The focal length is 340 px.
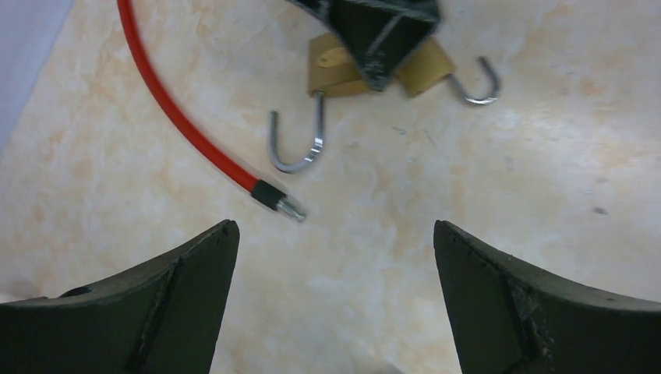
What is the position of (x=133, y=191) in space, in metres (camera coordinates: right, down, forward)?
(-0.197, 0.004, 0.326)

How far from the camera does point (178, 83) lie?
32.2 cm

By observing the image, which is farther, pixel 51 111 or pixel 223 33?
pixel 51 111

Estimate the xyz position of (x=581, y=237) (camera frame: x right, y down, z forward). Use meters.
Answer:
(0.164, 0.034, 0.222)

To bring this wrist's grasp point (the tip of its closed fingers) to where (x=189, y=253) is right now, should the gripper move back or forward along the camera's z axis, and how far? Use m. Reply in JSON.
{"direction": "back", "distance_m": 0.047}

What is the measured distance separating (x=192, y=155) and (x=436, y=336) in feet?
0.842

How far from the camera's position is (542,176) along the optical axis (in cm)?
23.2

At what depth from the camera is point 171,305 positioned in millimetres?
89

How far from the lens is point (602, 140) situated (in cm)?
22.4

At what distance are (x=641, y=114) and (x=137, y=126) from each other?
413 millimetres

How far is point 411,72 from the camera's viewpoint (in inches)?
9.98

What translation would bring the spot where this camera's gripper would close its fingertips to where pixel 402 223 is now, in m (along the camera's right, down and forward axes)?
(0.050, 0.008, 0.106)

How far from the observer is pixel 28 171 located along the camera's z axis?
36.7cm

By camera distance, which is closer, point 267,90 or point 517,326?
point 517,326

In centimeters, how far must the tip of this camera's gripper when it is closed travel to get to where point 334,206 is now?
12.1

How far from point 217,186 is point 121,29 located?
0.678 feet

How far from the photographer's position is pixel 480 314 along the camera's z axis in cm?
10.0

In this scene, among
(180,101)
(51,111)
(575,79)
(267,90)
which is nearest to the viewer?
(575,79)

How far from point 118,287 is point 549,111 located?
0.870 feet

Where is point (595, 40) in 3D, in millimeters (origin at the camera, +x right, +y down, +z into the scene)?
(179, -101, 230)

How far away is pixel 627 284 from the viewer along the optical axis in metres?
0.213

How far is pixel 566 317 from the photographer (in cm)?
6.3

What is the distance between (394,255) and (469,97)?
0.431 feet

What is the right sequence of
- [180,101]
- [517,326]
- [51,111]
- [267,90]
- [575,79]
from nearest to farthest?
[517,326] → [575,79] → [267,90] → [180,101] → [51,111]

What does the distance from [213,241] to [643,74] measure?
0.283 meters

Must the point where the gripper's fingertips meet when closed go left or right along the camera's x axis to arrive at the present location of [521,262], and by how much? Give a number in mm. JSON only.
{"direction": "right", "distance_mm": 55}

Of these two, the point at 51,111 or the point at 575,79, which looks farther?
the point at 51,111
